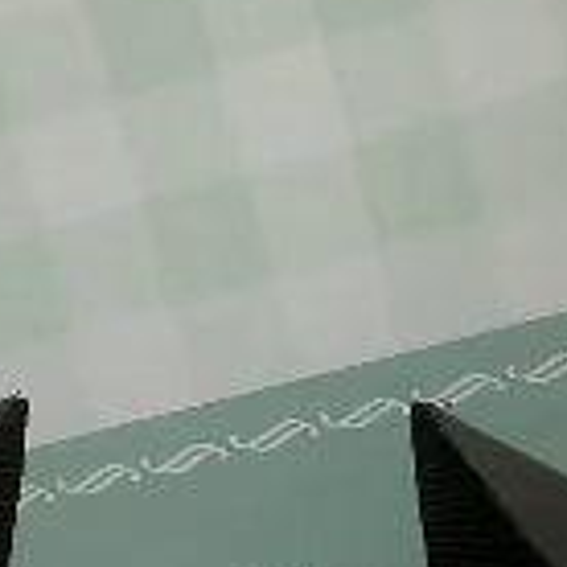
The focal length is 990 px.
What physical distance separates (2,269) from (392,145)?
5.86 inches

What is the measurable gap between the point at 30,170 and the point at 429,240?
5.74 inches

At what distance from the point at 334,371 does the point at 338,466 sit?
0.116ft

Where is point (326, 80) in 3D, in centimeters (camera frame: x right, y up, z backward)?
(1.5, 7.2, -34.8)

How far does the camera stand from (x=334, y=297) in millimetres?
357

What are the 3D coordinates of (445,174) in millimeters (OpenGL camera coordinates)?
(57, 38, -350)

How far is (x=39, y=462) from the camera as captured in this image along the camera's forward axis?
0.37 metres

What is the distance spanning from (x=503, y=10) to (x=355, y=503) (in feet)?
0.60

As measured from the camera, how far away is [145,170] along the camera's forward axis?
1.162 ft

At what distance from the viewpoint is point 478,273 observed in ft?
1.16

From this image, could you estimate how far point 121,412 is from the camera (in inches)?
14.37

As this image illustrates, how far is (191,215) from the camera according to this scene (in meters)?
0.35

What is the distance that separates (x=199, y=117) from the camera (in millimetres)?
351

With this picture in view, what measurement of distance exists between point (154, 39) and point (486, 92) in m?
0.12

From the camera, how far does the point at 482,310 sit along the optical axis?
0.36m

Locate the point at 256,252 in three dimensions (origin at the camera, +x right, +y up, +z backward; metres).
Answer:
(-0.010, 0.011, -0.356)

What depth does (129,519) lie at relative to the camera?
370 mm

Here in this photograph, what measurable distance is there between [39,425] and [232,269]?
3.70 inches
